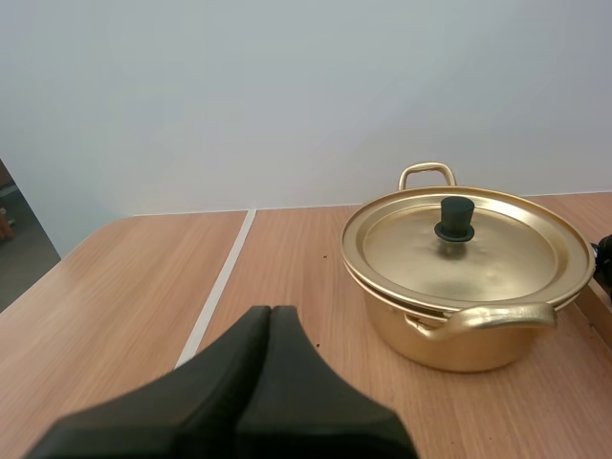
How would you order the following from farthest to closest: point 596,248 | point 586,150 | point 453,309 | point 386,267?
point 586,150
point 596,248
point 386,267
point 453,309

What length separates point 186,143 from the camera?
46.9cm

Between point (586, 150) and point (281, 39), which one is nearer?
point (281, 39)

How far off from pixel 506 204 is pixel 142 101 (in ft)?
1.35

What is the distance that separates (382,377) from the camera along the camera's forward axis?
0.26 meters

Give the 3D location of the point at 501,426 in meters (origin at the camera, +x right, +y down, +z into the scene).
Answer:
(0.114, 0.120, 0.222)

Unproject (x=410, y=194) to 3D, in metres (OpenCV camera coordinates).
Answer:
(0.090, -0.031, 0.342)

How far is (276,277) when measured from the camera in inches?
14.77

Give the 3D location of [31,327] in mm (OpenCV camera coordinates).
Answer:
(-264, 93, 345)

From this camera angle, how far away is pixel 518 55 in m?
0.39

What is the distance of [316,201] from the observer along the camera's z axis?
496 mm

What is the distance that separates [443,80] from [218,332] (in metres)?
0.35

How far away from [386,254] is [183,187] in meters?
0.34

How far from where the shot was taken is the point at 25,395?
0.28 m

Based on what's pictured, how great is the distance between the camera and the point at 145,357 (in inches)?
11.79

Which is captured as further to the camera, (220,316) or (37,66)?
(37,66)

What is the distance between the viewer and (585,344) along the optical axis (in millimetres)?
267

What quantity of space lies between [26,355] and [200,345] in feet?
0.50

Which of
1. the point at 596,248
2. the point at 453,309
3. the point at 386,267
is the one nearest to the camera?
the point at 453,309

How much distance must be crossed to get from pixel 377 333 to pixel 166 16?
38.5 centimetres

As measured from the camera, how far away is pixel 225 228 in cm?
47.6

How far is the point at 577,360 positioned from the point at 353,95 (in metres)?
0.33

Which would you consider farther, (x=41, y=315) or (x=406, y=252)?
(x=41, y=315)
